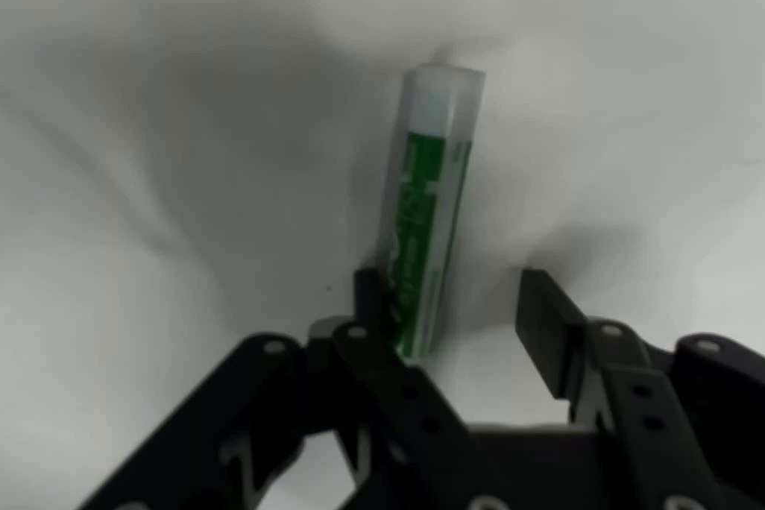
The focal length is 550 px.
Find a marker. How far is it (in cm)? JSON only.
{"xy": [426, 219], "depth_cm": 13.7}
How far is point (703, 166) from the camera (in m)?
0.147
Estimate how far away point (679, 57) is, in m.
0.138
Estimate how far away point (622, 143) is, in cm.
14.5
